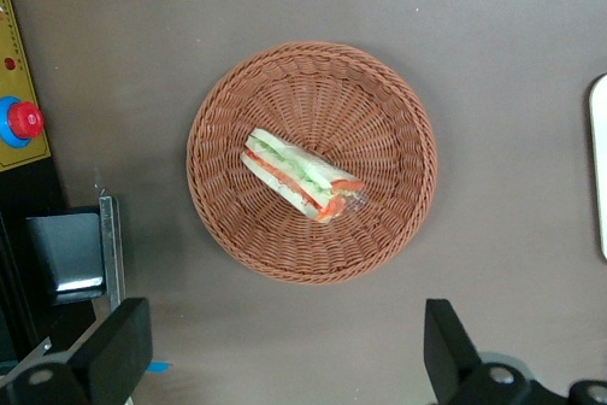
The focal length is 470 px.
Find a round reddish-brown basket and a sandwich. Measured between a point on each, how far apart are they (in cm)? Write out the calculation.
Round reddish-brown basket: at (384, 103), depth ≈ 55.7 cm
Sandwich: at (299, 178), depth ≈ 49.9 cm
Gap in the image plane ≈ 13.2 cm
Depth gap = 55.7 − 49.9 = 5.8 cm
Total distance = √(gap in the image plane² + depth gap²) = √(13.2² + 5.8²) = 14.4 cm
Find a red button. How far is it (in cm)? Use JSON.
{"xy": [10, 64], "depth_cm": 52.8}
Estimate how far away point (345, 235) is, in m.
0.602
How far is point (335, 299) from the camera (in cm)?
64.4
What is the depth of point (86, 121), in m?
0.591
